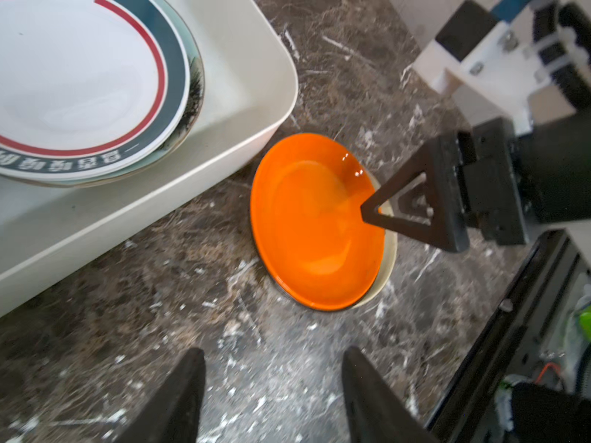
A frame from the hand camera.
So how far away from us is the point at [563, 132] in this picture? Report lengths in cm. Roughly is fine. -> 14 centimeters
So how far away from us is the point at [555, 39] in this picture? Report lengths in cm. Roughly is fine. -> 16 centimeters
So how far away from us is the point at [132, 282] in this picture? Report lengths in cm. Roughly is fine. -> 18 centimeters
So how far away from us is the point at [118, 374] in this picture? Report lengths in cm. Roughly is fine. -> 17 centimeters
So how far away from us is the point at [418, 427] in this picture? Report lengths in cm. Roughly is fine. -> 6 centimeters
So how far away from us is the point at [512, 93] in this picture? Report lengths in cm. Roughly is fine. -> 17 centimeters
